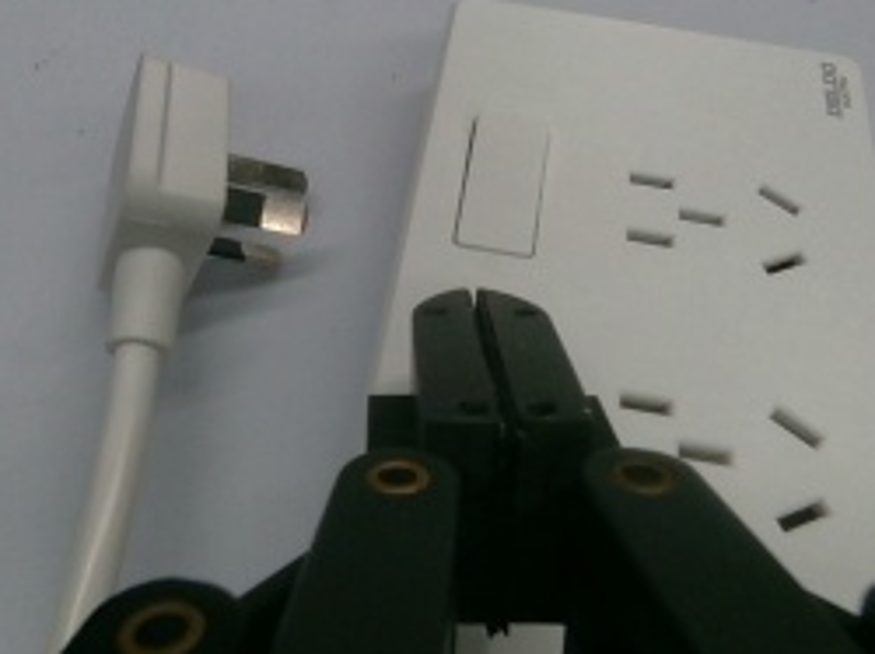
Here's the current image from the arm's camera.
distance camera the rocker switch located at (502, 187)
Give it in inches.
It's about 5.3 inches away.
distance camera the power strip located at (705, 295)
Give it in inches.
It's about 5.0 inches away.
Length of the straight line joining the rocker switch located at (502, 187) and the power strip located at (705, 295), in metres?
Straight line: 0.039 metres.
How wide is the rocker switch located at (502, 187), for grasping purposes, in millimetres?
14 millimetres or so.
